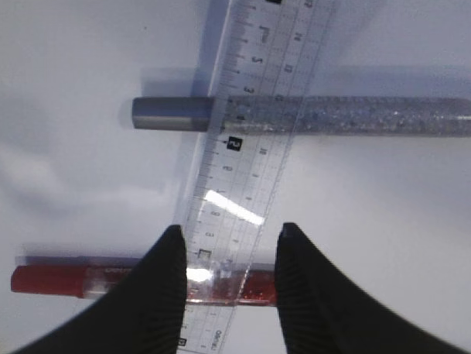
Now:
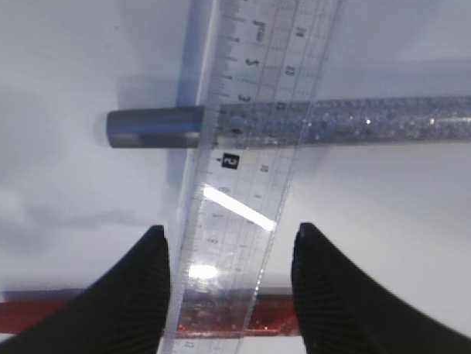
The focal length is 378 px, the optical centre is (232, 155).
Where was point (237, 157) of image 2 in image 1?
[241, 140]
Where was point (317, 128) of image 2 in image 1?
[309, 118]
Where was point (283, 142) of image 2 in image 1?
[280, 129]
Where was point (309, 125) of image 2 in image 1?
[303, 115]
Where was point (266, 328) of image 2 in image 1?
[257, 298]
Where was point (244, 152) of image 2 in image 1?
[246, 136]
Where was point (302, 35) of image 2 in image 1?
[299, 39]
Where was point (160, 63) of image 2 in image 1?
[179, 59]
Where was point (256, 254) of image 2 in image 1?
[252, 227]
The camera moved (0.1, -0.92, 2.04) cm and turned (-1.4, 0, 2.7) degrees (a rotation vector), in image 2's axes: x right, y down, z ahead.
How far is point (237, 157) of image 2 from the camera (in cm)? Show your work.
Same point in image 1: (241, 140)
Lens distortion: small
With the camera's turn undone = (241, 140) rotated by (1.4, 0, -2.7) degrees = (240, 130)
Parallax in y = 130 − 157 = -27 px
Pixels from centre = 130 − 155 = -25 px
Depth = (focal length × move down − pixels from centre × move ahead) ÷ parallax = (378 × (-0.92) − (-25) × 2.04) ÷ (-27) = (-347.76 − (-51)) ÷ (-27) = -296.76 ÷ (-27) = 11.0 cm
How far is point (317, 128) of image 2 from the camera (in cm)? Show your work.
Same point in image 1: (309, 118)
Lens distortion: small
With the camera's turn undone = (309, 118) rotated by (1.4, 0, -2.7) degrees = (307, 105)
Parallax in y = 105 − 128 = -23 px
Pixels from centre = 105 − 155 = -50 px
Depth = (focal length × move down − pixels from centre × move ahead) ÷ parallax = (378 × (-0.92) − (-50) × 2.04) ÷ (-23) = (-347.76 − (-102)) ÷ (-23) = -245.76 ÷ (-23) = 10.7 cm
